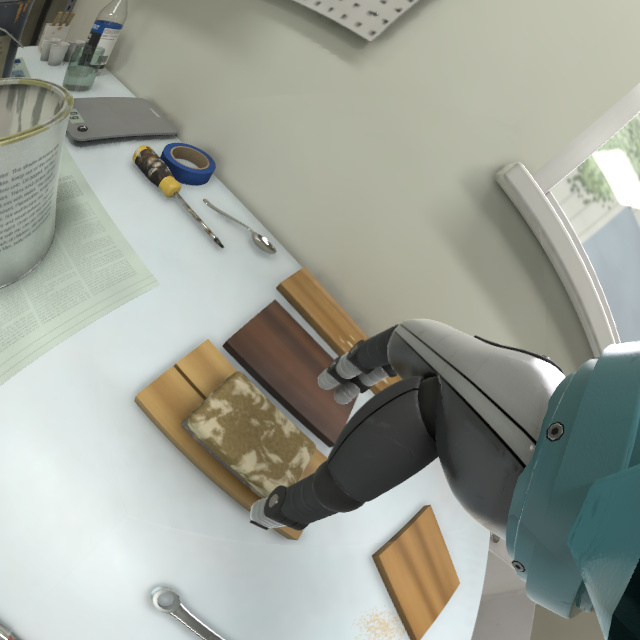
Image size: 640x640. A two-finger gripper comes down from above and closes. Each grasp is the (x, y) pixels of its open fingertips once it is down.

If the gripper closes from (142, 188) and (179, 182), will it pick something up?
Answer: Yes

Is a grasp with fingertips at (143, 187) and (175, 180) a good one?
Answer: Yes

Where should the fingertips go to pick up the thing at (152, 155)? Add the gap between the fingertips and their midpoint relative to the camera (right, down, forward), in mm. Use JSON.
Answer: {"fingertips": [[163, 202], [186, 195]], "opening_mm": 44, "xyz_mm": [-198, -166, 335]}

